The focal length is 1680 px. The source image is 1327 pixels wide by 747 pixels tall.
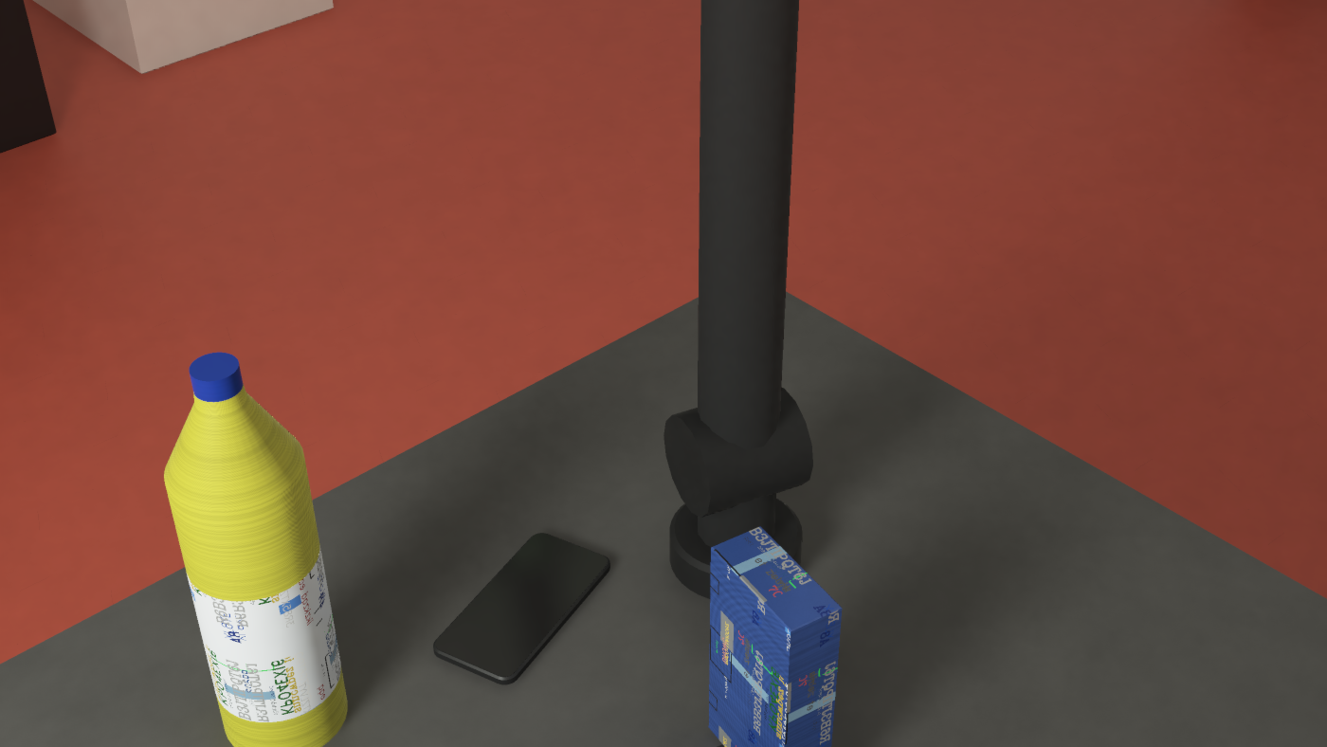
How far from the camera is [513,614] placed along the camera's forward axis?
1.282 metres

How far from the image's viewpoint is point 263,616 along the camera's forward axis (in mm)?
1098

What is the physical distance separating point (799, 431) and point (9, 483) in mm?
1514

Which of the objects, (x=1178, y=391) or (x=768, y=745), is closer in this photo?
(x=768, y=745)

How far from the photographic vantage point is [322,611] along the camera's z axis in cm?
113.9

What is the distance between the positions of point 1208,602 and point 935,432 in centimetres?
28.0

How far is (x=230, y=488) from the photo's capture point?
1.039 meters

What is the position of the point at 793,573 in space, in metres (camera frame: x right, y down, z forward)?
(0.083, 0.127, 1.073)

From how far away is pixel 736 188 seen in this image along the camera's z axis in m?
1.101

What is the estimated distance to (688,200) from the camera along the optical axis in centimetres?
296.9

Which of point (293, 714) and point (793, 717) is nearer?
point (793, 717)

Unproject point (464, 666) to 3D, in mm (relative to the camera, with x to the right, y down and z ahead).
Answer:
(-147, 217, 1244)

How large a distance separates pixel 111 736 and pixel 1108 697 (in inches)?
28.22

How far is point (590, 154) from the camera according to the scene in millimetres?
3103

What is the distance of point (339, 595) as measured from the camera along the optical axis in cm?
131.2

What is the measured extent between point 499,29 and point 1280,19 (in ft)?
5.384

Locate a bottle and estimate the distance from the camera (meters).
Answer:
[255, 566], 1.072 meters

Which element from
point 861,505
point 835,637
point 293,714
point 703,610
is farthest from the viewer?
point 861,505
